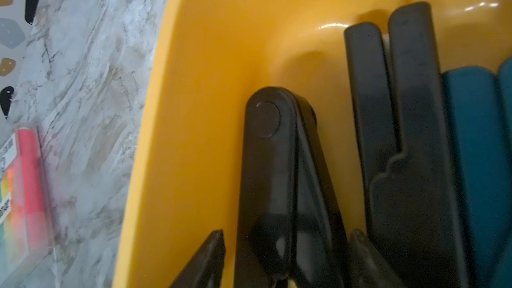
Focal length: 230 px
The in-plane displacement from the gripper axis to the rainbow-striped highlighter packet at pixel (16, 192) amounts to 26 centimeters to the left and 8 centimeters down.
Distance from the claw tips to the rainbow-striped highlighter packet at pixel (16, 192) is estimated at 29 centimeters.
